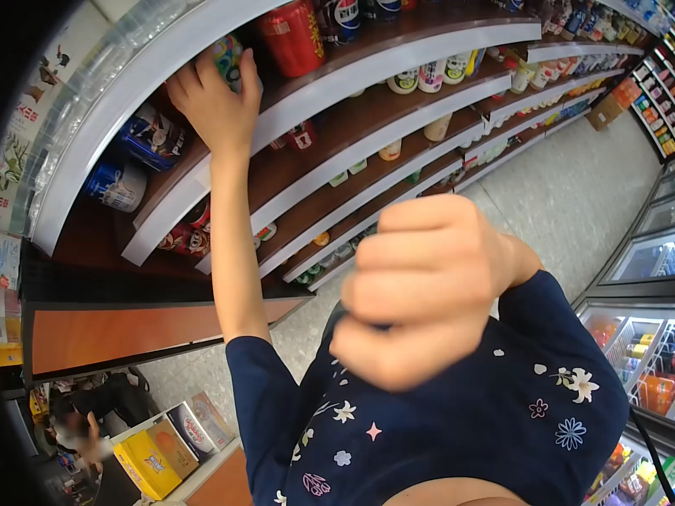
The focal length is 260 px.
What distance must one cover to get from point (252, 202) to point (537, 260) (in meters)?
0.49

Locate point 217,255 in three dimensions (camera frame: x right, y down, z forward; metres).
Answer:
(-0.141, 0.002, 0.281)

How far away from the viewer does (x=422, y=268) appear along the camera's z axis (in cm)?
9.3

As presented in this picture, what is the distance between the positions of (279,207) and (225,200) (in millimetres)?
240

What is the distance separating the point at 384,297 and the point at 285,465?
0.683 feet

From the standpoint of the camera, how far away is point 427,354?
0.258 ft

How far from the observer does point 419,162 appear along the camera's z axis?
0.75m

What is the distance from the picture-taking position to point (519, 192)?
1392mm

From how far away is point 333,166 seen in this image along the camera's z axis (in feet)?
1.56

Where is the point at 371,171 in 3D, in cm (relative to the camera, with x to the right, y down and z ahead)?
(9.5, -24.1, 73.7)

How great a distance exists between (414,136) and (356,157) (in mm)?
333

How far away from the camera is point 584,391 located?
10.7cm

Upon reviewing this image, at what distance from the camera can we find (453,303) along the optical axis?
0.275ft

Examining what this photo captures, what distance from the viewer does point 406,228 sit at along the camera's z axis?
0.10 meters

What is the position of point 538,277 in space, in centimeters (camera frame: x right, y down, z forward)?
(23.3, 2.6, 23.4)

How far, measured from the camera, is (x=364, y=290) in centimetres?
8.9
